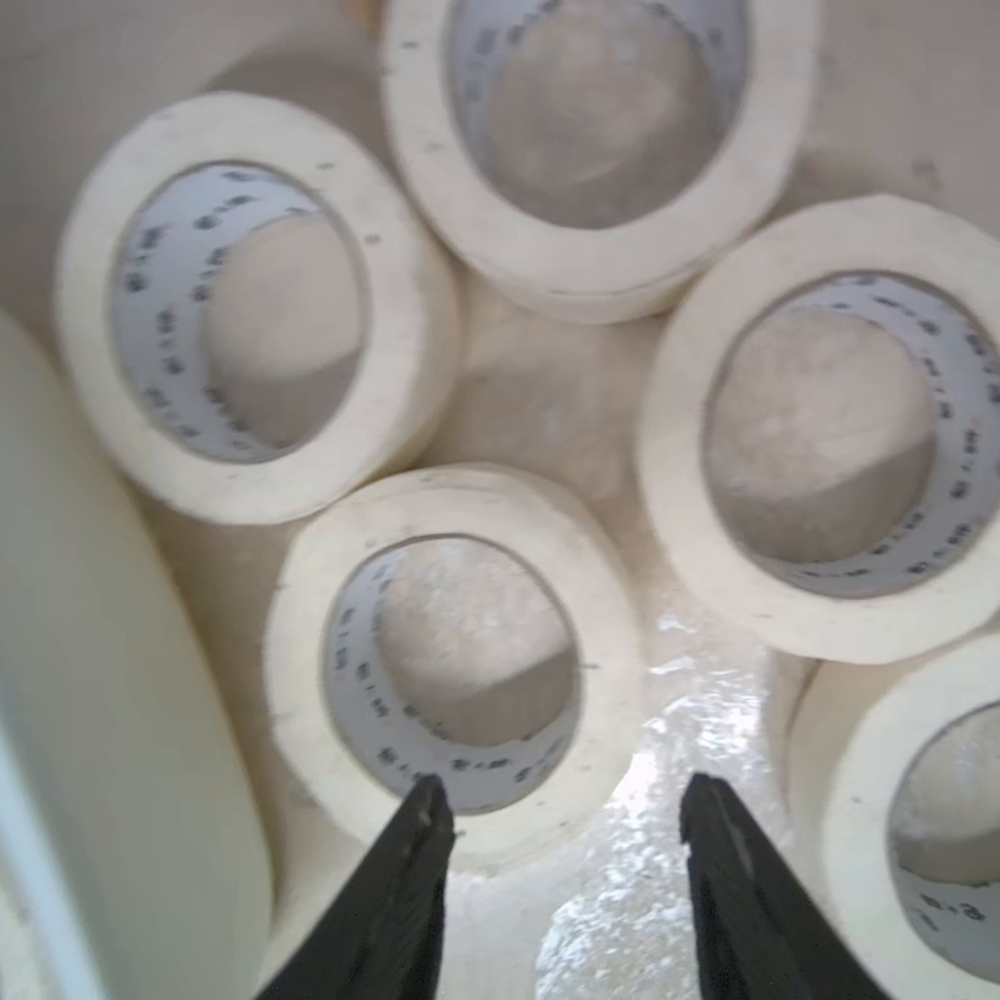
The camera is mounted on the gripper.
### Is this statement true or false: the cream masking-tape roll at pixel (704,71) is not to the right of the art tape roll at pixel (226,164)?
false

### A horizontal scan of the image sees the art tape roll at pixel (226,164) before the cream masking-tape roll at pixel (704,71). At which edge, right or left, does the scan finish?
right

